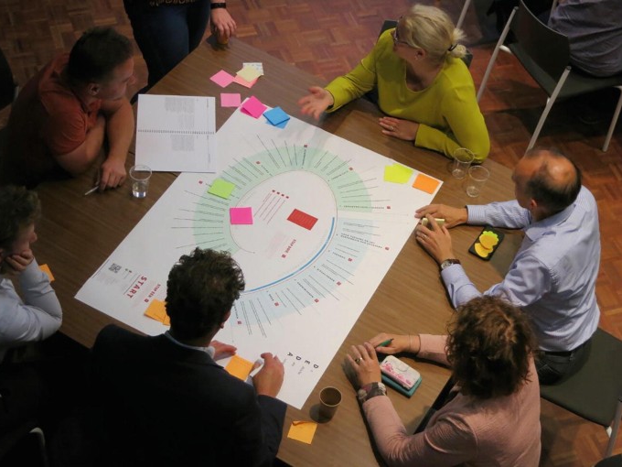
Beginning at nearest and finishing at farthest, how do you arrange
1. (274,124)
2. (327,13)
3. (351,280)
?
1. (351,280)
2. (274,124)
3. (327,13)

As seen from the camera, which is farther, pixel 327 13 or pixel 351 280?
pixel 327 13

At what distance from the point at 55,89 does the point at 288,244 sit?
1095 mm

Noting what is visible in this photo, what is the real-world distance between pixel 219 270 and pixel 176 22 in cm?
186

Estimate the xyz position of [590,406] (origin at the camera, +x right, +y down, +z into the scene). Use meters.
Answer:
(1.10, 0.68, 2.68)

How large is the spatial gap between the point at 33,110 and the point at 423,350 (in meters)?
1.76

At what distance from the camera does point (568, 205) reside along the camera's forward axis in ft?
8.40

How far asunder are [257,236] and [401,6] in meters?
3.20

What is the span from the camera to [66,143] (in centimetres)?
268

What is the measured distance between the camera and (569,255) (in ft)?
8.29

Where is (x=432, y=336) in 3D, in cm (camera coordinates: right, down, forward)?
(43, 37, 242)

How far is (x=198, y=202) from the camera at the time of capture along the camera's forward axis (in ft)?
9.07

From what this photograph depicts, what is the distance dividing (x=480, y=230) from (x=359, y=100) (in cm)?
91

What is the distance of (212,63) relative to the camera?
3.31 meters

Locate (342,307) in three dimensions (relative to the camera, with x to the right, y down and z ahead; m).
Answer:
(0.12, 0.27, 2.52)

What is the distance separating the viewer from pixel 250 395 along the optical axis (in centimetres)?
197

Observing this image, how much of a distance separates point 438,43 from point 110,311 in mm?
1731

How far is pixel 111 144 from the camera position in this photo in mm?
2878

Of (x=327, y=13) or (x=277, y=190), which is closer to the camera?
(x=277, y=190)

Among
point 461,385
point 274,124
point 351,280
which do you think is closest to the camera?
point 461,385

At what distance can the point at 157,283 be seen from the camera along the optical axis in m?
2.51

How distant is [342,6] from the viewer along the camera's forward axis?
16.9 feet

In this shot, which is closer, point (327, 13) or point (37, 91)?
point (37, 91)
